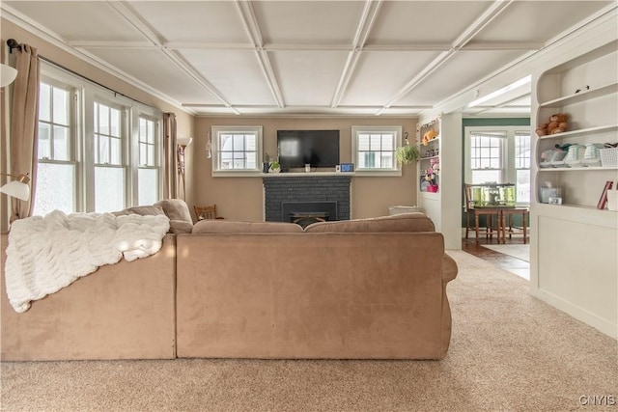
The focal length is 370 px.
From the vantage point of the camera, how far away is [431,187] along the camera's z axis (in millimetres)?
6648

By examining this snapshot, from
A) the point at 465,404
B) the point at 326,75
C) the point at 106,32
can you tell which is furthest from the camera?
the point at 326,75

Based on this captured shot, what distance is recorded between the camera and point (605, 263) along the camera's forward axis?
2814 mm

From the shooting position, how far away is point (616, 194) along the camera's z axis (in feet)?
8.90

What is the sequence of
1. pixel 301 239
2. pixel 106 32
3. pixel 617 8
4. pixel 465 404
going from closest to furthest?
1. pixel 465 404
2. pixel 301 239
3. pixel 617 8
4. pixel 106 32

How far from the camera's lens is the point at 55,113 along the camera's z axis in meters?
3.40

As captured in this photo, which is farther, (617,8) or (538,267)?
(538,267)

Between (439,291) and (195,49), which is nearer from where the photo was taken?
(439,291)

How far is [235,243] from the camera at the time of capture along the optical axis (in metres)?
2.28

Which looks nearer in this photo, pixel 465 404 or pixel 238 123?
pixel 465 404

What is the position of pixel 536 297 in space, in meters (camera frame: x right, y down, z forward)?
(2.24, 0.91, 3.63)

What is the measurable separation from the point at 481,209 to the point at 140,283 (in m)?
6.31

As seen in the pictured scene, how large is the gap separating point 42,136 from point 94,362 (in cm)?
209

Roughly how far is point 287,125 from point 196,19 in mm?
4325

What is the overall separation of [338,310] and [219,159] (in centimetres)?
551

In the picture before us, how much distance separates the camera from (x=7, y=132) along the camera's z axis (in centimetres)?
276

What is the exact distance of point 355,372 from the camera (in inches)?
85.1

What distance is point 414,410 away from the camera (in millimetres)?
1797

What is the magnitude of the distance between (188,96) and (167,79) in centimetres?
93

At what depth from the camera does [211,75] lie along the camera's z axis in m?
4.43

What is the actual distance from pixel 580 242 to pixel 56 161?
4.64m

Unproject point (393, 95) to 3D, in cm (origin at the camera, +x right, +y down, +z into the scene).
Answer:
(126, -166, 548)

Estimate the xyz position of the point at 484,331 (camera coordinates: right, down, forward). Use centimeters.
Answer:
(133, 95, 279)
